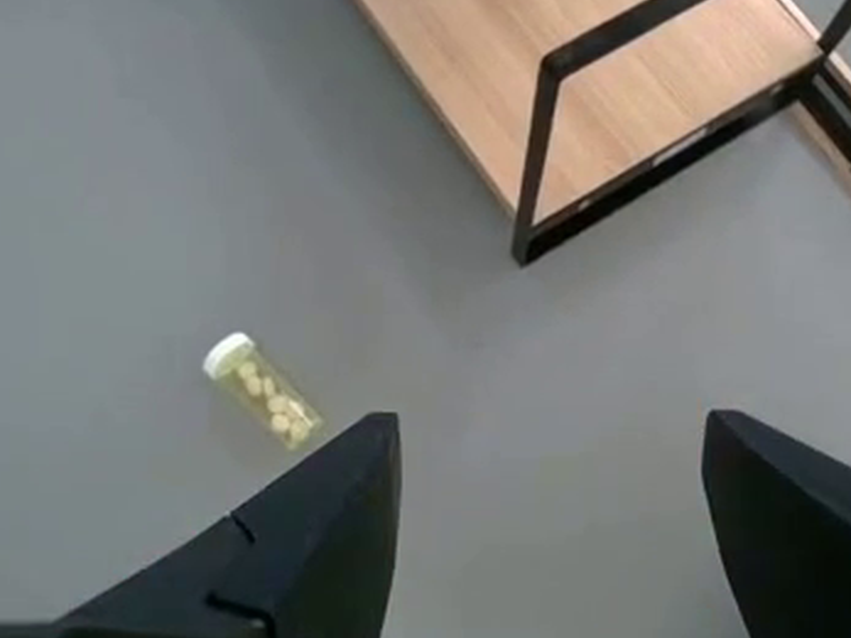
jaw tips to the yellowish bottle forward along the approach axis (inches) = 10.6
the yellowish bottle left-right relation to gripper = left
